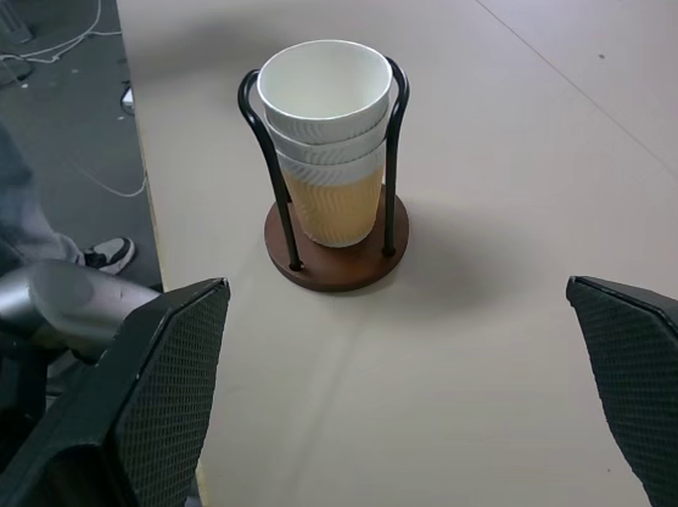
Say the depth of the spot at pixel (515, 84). It's roughly 44.0cm from the lens.
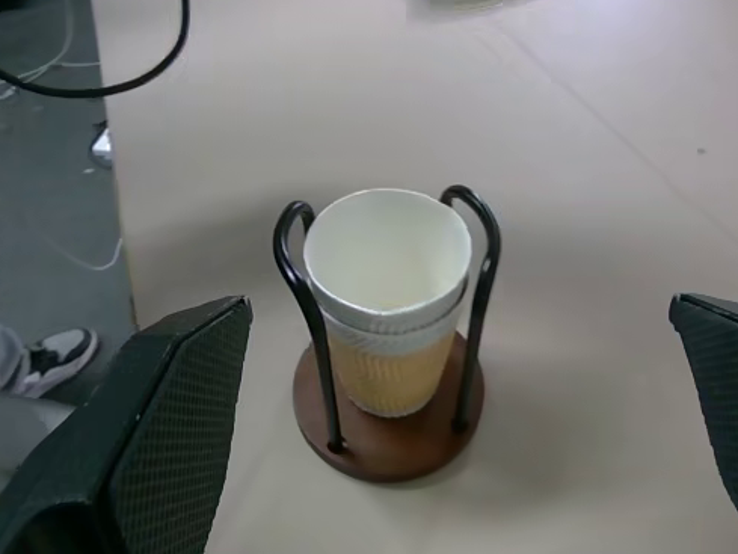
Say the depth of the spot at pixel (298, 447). It's roughly 30.8cm from the lens.
